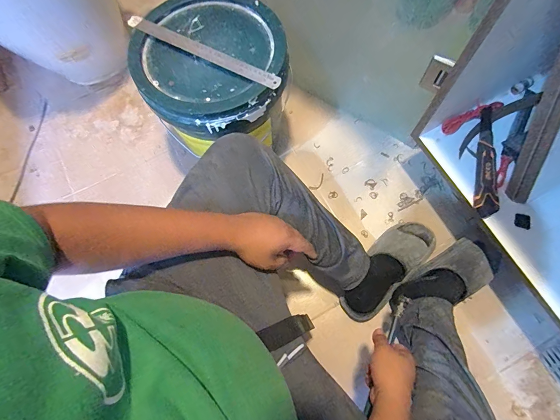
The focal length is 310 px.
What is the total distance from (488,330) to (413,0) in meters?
1.003

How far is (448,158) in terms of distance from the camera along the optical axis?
68.6cm

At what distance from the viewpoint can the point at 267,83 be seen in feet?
1.894

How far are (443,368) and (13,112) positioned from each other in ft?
4.591

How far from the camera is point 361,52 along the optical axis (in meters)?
1.119

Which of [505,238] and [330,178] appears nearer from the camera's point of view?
[505,238]

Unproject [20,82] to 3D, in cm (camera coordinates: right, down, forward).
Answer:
(-83.4, -41.0, 102.6)

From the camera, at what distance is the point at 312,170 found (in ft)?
2.860

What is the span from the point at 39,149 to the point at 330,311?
3.169ft

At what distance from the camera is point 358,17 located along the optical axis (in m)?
1.100

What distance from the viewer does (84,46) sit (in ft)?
2.819

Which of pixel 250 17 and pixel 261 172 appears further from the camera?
pixel 250 17

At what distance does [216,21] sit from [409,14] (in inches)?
27.79

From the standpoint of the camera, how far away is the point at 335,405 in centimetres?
42.1

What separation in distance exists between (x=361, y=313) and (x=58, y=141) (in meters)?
0.999

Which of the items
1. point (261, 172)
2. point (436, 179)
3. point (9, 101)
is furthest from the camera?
point (9, 101)

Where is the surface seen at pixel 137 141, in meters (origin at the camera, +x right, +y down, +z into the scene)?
(-0.424, -0.206, 0.945)

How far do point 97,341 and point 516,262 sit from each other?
757mm

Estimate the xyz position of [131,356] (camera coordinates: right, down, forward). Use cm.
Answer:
(-11.9, 11.9, 25.5)

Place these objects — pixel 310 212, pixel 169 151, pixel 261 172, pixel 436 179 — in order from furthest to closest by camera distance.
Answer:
1. pixel 169 151
2. pixel 436 179
3. pixel 310 212
4. pixel 261 172

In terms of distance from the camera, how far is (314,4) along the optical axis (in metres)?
1.161

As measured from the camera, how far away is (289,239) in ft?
1.540

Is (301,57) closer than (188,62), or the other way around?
(188,62)
